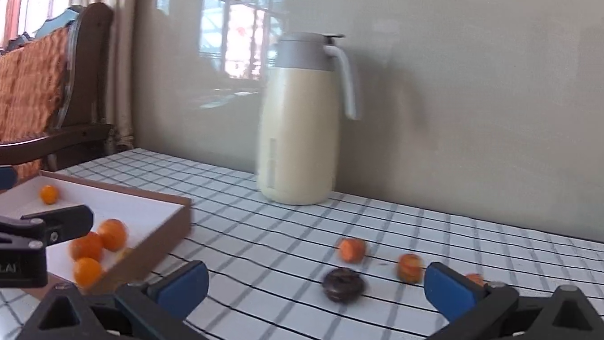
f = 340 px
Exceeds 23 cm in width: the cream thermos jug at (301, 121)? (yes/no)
No.
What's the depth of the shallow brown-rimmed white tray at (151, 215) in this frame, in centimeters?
Maybe 41.9 cm.
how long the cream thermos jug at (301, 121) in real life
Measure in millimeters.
It's 271 mm long.
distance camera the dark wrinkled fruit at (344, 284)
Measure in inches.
It's roughly 12.3 in from the lens.
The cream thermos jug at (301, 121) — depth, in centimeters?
About 50.1 cm from the camera.
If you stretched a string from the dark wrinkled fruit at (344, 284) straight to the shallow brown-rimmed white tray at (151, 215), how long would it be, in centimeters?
approx 28.1 cm
